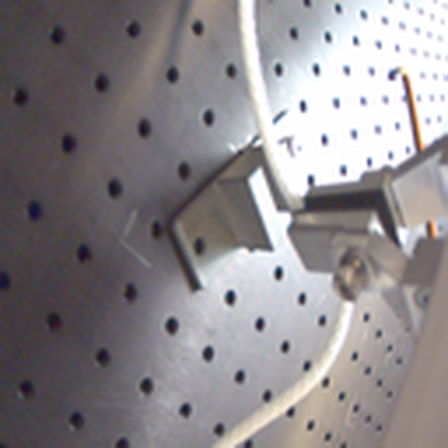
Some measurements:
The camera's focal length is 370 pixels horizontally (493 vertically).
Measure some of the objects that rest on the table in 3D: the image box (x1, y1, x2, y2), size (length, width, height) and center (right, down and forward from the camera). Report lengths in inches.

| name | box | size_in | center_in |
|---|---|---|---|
| metal bracket | [172, 147, 290, 287] | [2.0, 1.2, 1.1] | [0.2, 0.0, 6.8] |

